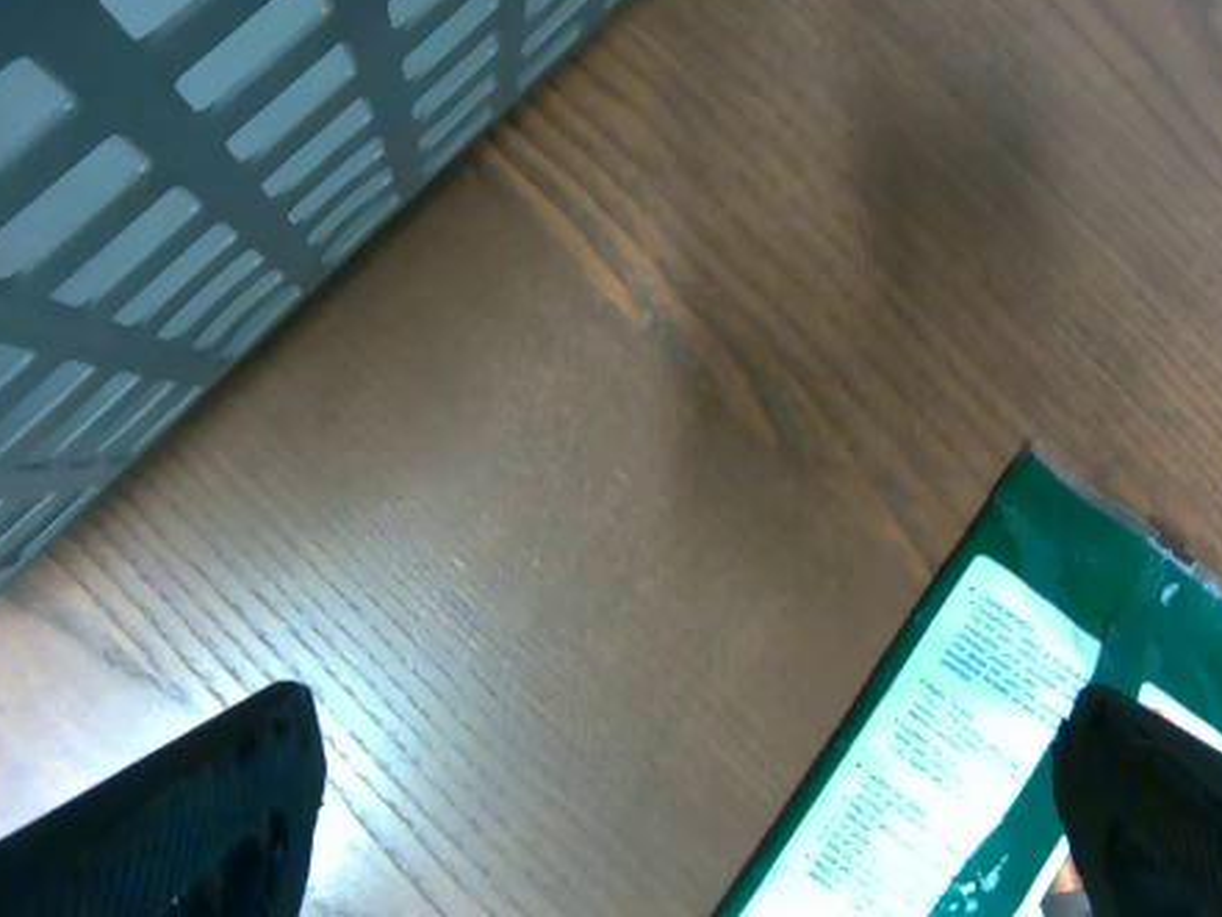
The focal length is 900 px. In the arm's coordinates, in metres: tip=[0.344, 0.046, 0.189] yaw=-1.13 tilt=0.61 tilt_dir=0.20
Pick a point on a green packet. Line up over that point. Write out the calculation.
Green packet: pixel (1068, 602)
Going straight down, the gripper lands at: (579, 605)
Offset right in the image ≈ 0.163 m
Offset up in the image ≈ 0.001 m
Image right, in the arm's axes = (cos(yaw), sin(yaw)) = (cos(-1.13), sin(-1.13)) = (0.427, -0.904)
Image up, in the arm's axes = (-sin(yaw), cos(yaw)) = (0.904, 0.427)
Move = offset right × image right + offset up × image up = 0.163 × (0.427, -0.904) + 0.001 × (0.904, 0.427) = (0.071, -0.147) m
New position = tip + move = (0.344, 0.046) + (0.071, -0.147) = (0.415, -0.101) m
Length of the move = √(0.071² + (-0.147)²) = 0.163 m
Lined up before moving (within 0.02 m)? 0.163 ≥ 0.02, so no
